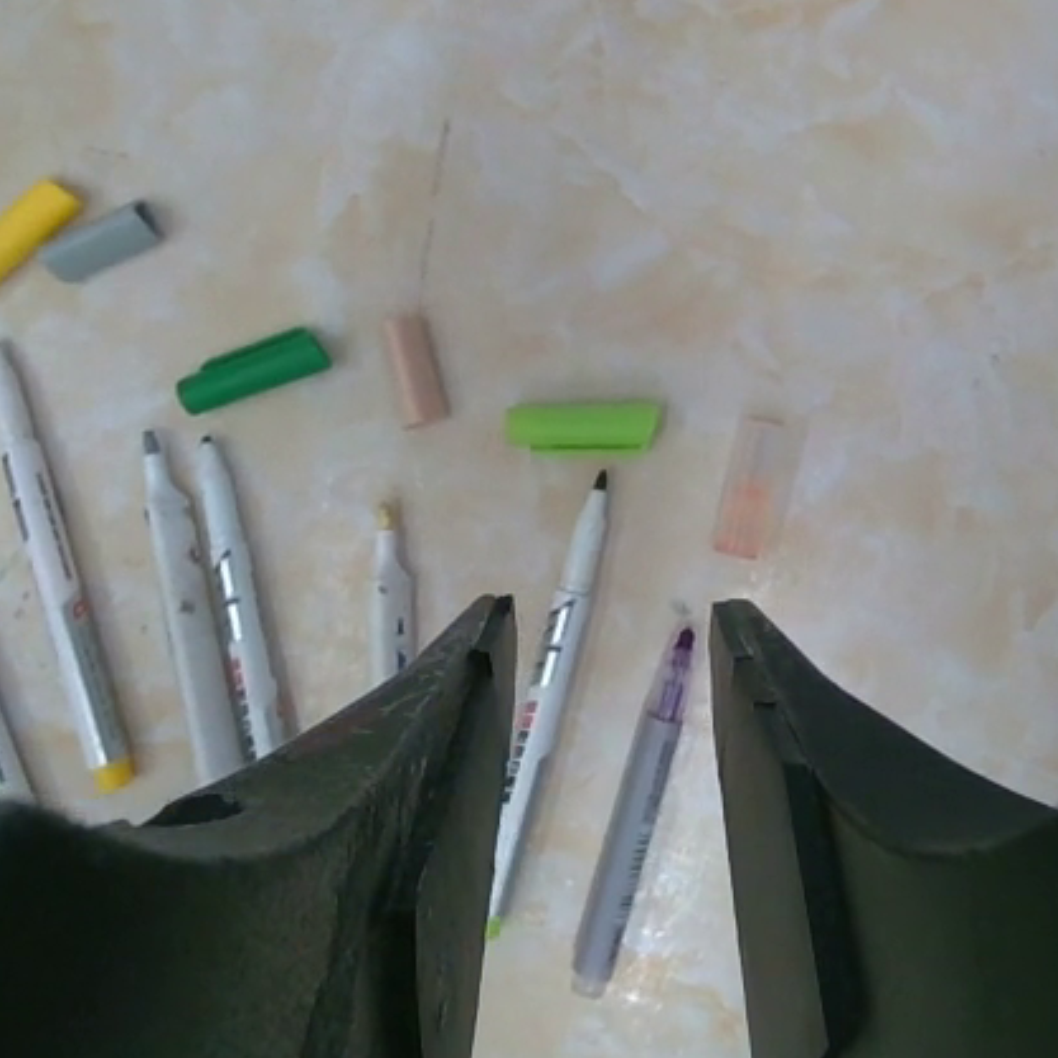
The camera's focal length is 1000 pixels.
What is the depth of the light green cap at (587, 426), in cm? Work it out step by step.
True span: about 4.3 cm
Endpoints: (506, 426), (660, 426)
Span in pixels = 660 - 506 = 154 px
Depth = focal length * true span / span in pixels = 1000 * 4.3 / 154 = 27.9 cm
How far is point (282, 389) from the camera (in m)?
0.282
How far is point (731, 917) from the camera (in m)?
0.285
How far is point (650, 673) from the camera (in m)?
0.284
